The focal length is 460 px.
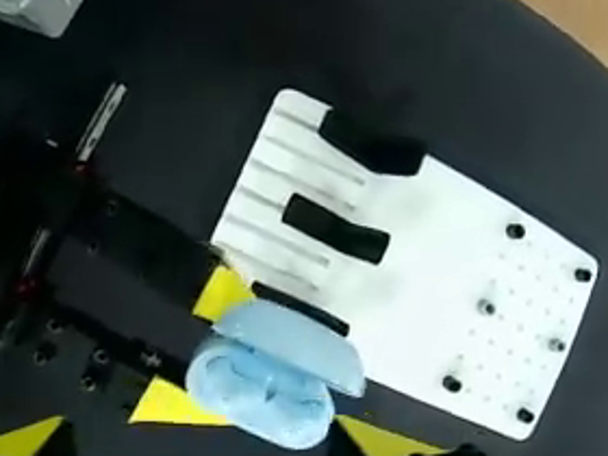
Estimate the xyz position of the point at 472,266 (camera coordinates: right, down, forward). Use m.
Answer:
(0.123, 0.025, 0.318)

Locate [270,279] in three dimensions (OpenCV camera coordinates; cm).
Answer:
(-2.2, 3.4, 30.2)

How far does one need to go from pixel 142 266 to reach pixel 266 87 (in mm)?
209

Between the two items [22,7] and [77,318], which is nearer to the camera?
[77,318]

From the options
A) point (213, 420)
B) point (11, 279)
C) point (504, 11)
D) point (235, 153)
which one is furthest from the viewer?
point (504, 11)

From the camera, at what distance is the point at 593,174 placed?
1.120ft

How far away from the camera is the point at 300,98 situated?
0.308m

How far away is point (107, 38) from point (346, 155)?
197 mm

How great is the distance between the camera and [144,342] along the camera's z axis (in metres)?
0.294

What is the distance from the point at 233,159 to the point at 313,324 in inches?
7.78

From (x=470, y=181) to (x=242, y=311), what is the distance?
24.6 cm

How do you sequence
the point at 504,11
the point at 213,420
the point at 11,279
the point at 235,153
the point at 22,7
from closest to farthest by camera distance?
the point at 11,279 → the point at 213,420 → the point at 22,7 → the point at 235,153 → the point at 504,11

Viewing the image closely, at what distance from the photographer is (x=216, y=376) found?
132mm

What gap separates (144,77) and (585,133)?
0.363m

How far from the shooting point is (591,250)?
337 millimetres

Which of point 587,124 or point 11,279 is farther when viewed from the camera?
point 587,124

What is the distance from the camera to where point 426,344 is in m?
0.311

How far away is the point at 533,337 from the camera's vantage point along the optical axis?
12.66 inches

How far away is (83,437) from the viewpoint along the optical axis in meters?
0.286

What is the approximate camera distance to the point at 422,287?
31.3cm

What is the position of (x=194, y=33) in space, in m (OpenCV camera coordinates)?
(-0.075, -0.145, 0.310)

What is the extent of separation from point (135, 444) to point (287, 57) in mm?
302

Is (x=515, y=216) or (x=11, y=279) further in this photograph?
(x=515, y=216)
